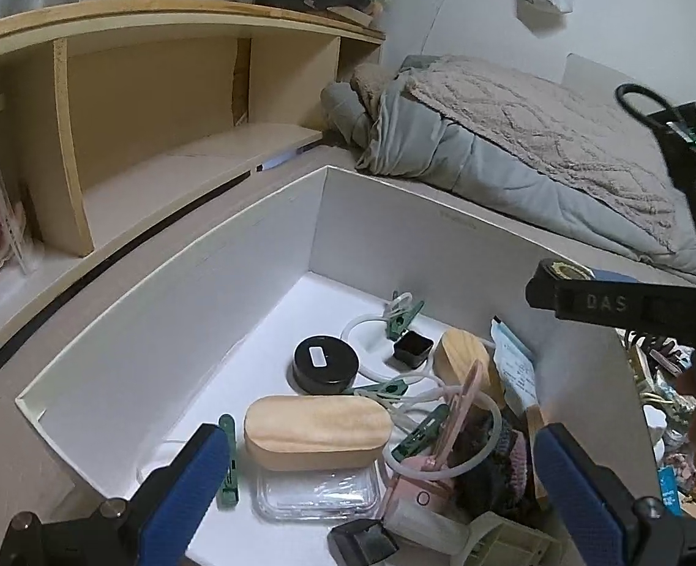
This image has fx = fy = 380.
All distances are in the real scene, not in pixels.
direct distance point (575, 509)–point (147, 416) = 0.210 m
depth to point (298, 40) = 0.789 m
point (575, 509) observed depth = 0.069 m
distance camera to point (434, 8) = 0.915 m
point (147, 416) distance from viewpoint = 0.185 m
distance camera to point (197, 282) = 0.203 m
